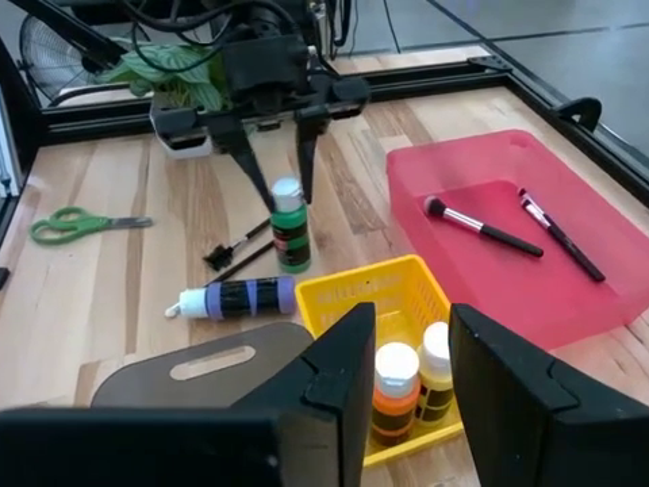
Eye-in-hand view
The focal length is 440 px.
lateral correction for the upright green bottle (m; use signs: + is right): -0.09
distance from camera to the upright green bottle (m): 0.40
